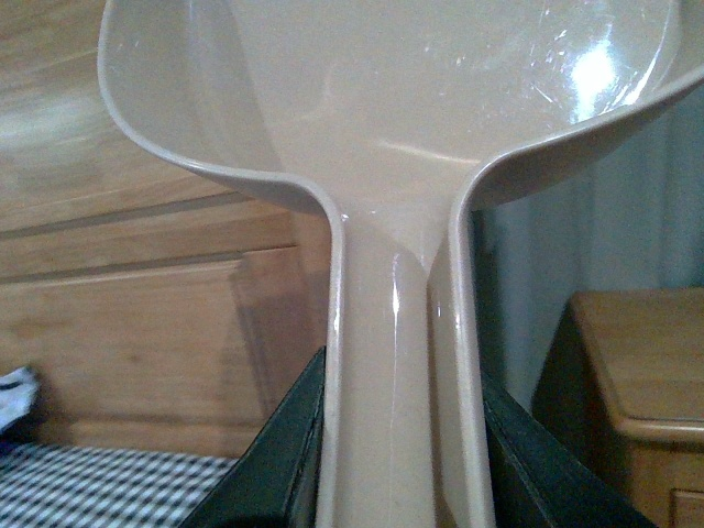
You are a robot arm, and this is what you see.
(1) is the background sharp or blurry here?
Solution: the background is a bit blurry and out of focus.
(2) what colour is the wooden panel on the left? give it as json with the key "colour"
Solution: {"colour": "brown"}
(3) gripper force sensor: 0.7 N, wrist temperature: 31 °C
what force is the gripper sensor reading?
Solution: the gripper force sensor reads 0.7 N.
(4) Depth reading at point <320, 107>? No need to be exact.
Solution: 19 centimetres.
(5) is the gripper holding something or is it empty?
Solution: it's holding a big glossy object between its fingers.
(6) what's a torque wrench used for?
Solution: it's used to tighten bolts or nuts to a specific torque.
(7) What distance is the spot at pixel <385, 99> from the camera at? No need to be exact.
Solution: 18 centimetres.
